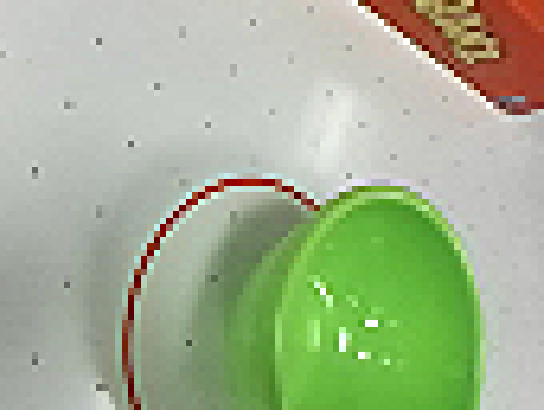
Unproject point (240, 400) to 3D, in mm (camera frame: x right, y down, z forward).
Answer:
(-11, 68, 199)

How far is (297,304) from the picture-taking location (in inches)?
9.42

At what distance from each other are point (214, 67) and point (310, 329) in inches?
4.45

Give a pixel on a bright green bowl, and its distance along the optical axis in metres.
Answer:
[368,355], 0.246 metres

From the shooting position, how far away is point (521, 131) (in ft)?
1.328

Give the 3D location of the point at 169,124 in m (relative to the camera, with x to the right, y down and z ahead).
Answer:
(-0.038, -0.030, 0.213)

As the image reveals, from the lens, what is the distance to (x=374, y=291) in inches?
9.66

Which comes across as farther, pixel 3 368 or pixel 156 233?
pixel 156 233

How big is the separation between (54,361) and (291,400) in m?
0.099

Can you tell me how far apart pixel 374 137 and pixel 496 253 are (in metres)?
0.127

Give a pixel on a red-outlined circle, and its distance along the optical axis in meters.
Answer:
[176,329], 0.207 meters

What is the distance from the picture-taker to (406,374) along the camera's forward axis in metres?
0.244

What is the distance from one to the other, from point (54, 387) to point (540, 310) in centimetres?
33.4

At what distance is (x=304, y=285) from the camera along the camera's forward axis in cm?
24.1

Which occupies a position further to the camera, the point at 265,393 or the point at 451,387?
the point at 451,387

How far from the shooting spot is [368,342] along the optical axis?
0.246 metres

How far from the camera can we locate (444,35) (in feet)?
1.033

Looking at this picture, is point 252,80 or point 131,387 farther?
point 252,80

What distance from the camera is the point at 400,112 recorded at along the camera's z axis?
0.317m
